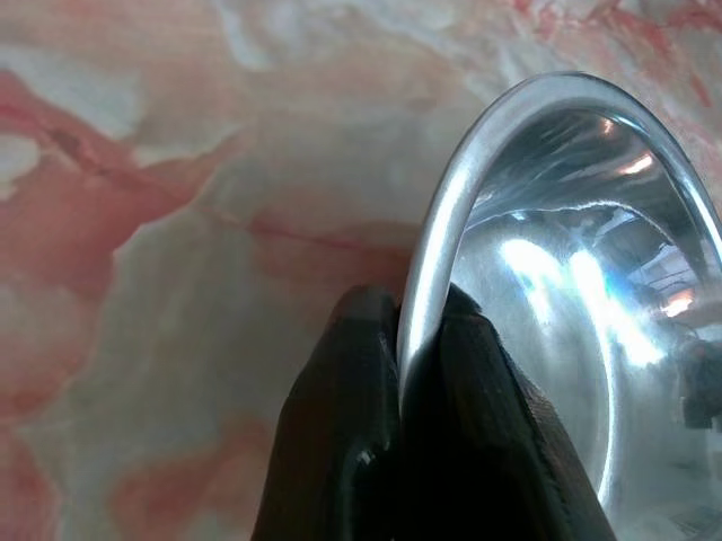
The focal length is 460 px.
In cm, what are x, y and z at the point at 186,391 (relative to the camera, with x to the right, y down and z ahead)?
(-4.5, 3.0, 11.6)

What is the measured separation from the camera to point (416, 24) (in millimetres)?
195

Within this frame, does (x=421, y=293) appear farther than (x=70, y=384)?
No

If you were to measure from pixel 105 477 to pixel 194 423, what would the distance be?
0.022 metres

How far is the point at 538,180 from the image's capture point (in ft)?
0.472

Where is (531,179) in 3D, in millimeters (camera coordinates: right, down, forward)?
(52, -30, 143)

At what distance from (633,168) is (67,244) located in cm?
16.5

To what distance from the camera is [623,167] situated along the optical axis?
14.3cm

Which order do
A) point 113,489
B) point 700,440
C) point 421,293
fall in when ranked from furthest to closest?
point 700,440
point 113,489
point 421,293

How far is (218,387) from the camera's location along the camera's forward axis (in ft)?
0.394

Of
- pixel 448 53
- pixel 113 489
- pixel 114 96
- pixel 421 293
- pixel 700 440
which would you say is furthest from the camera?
pixel 448 53

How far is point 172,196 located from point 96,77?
0.131 feet

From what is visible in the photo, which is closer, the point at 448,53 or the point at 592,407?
the point at 592,407

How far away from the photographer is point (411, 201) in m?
0.162

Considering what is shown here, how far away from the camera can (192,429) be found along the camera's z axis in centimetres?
11.5

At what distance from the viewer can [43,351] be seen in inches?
4.14

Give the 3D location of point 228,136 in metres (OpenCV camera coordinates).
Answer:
(-0.042, -0.043, 0.141)

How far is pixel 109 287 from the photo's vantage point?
11.5 cm

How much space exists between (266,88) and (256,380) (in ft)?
0.312

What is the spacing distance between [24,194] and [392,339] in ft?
0.336

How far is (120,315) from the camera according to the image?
0.375 ft

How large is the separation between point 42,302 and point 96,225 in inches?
0.90
